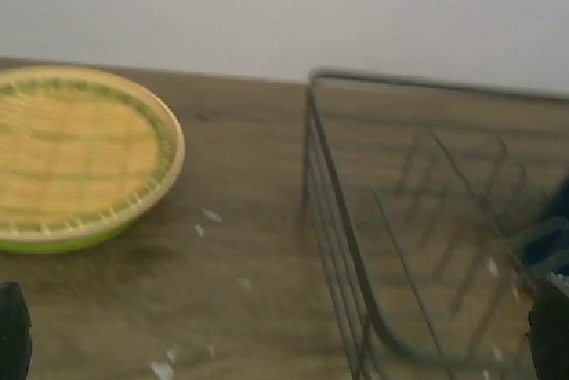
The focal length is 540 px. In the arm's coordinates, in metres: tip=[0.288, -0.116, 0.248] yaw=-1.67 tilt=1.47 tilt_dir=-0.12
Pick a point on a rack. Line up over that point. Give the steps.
Rack: at (381, 236)
Where the gripper would land: below the image
Offset right in the image ≈ 0.130 m
Offset up in the image ≈ 0.270 m
Image right, in the arm's axes = (cos(yaw), sin(yaw)) = (cos(-1.67), sin(-1.67)) = (-0.099, -0.995)
Image up, in the arm's axes = (-sin(yaw), cos(yaw)) = (0.995, -0.099)
Move = offset right × image right + offset up × image up = 0.130 × (-0.099, -0.995) + 0.270 × (0.995, -0.099) = (0.256, -0.156) m
Goal = tip + move = (0.288, -0.116) + (0.256, -0.156) = (0.544, -0.272) m
Length of the move = √(0.256² + (-0.156)²) = 0.300 m
Lined up already (within 0.02 m)? 0.300 ≥ 0.02, so no
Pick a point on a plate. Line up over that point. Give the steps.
Plate: at (40, 149)
Where the gripper would land: below the image
Offset right in the image ≈ -0.152 m
Offset up in the image ≈ 0.286 m
Image right, in the arm's axes = (cos(yaw), sin(yaw)) = (cos(-1.67), sin(-1.67)) = (-0.099, -0.995)
Image up, in the arm's axes = (-sin(yaw), cos(yaw)) = (0.995, -0.099)
Move = offset right × image right + offset up × image up = -0.152 × (-0.099, -0.995) + 0.286 × (0.995, -0.099) = (0.300, 0.123) m
Goal = tip + move = (0.288, -0.116) + (0.300, 0.123) = (0.588, 0.007) m
Length of the move = √(0.300² + 0.123²) = 0.324 m
Lined up already (within 0.02 m)? 0.324 ≥ 0.02, so no
